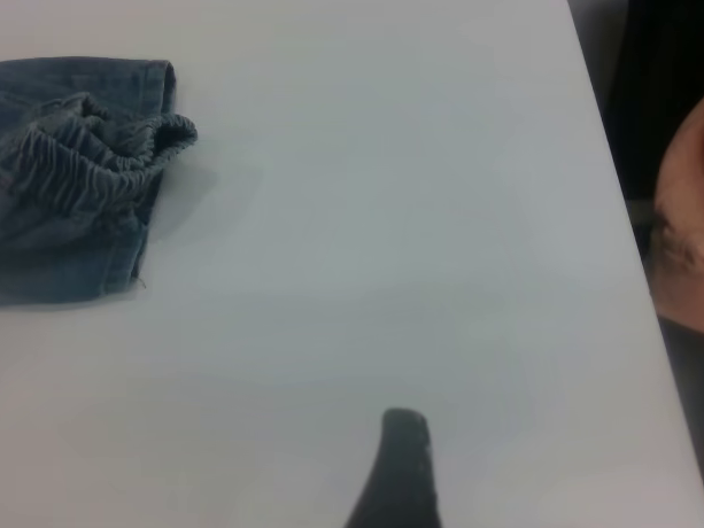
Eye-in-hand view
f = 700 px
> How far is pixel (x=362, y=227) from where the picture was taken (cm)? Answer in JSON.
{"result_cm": 49.0}
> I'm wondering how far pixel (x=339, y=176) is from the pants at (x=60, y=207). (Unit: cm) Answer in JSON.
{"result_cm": 19.3}
